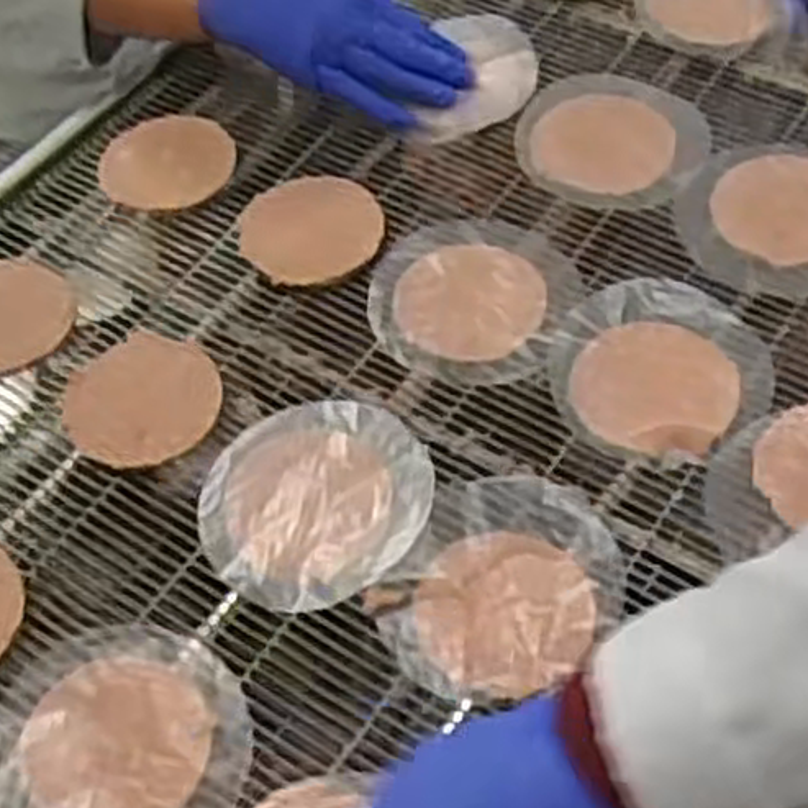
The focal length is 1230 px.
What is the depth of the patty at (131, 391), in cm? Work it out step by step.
Opposite edges: (61, 399), (222, 399)
Physical size ≈ 8.9 cm
Size in pixels = 222 - 61 = 161 px
Depth = focal length · physical size / size in pixels = 1230 · 8.9 / 161 = 68.0 cm
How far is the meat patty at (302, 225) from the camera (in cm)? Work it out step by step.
Opposite edges: (237, 231), (385, 231)
Physical size ≈ 8.9 cm
Size in pixels = 385 - 237 = 148 px
Depth = focal length · physical size / size in pixels = 1230 · 8.9 / 148 = 74.0 cm
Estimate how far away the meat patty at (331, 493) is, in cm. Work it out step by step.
Opposite edges: (197, 505), (432, 505)
Physical size ≈ 12.1 cm
Size in pixels = 432 - 197 = 235 px
Depth = focal length · physical size / size in pixels = 1230 · 12.1 / 235 = 63.3 cm
